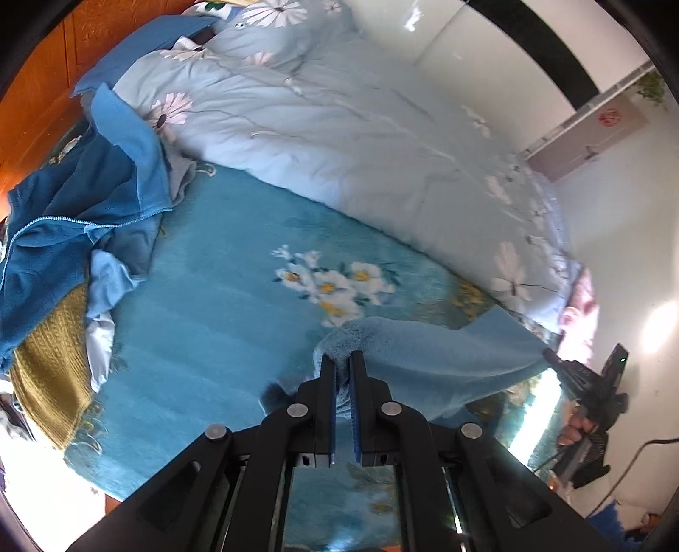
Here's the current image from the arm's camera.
3D distance between the teal flowered blanket at <221, 306> and pixel <204, 142> (centimeters): 32.7
rolled pale daisy-print duvet pixel: <340, 140>
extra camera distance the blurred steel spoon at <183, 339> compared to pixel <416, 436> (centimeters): Not in the image
